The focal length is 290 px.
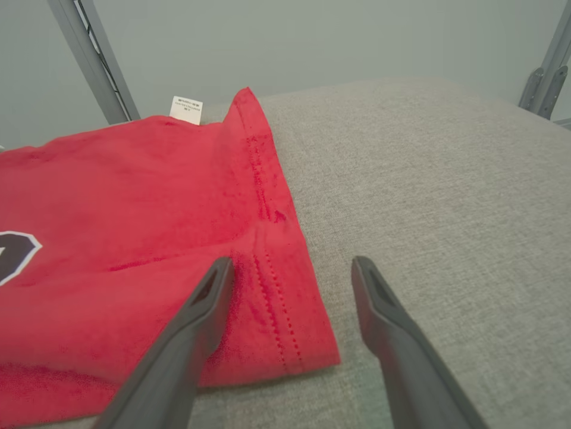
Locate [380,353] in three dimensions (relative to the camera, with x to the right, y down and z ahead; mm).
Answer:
(26, 37, 75)

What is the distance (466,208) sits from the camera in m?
0.16

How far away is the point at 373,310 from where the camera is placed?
80mm

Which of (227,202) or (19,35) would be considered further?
(19,35)

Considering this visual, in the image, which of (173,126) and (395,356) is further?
(173,126)

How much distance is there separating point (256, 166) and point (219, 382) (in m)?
0.12

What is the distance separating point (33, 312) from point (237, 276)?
7.3cm

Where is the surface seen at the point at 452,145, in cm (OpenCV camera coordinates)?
(11.9, -4.9, 21.2)

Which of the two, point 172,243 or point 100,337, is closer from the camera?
point 100,337

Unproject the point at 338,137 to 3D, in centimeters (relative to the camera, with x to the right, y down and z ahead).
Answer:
(4.0, -5.8, 22.7)

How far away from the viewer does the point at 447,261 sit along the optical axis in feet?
0.43

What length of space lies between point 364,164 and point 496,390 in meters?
0.14

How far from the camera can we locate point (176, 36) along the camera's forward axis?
543 mm

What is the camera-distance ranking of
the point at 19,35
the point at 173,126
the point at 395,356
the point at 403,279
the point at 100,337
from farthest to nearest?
the point at 19,35
the point at 173,126
the point at 403,279
the point at 100,337
the point at 395,356

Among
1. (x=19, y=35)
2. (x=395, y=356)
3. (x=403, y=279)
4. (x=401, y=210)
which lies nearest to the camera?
(x=395, y=356)

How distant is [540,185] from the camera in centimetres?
17.3

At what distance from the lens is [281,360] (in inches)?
3.60

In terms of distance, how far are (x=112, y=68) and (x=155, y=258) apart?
567 millimetres

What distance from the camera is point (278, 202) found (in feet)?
0.48

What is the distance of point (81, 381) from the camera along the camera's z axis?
0.307ft

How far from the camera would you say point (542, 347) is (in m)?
0.10

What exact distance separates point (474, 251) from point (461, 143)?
11.2 centimetres

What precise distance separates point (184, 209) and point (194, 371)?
109mm
